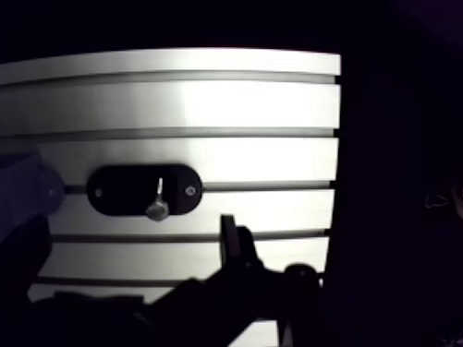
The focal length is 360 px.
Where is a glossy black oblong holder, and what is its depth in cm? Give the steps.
Position in the image: (123, 185)
Endpoints: (86, 190), (201, 190)
Span in the image = 201 − 86 = 115 px
Physical span ≈ 10.3 cm
Depth = focal length × physical span ÷ span in the image = 360 × 10.3 ÷ 115 = 32.2 cm
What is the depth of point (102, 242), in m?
0.333
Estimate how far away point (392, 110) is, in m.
1.223
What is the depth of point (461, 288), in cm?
151.8
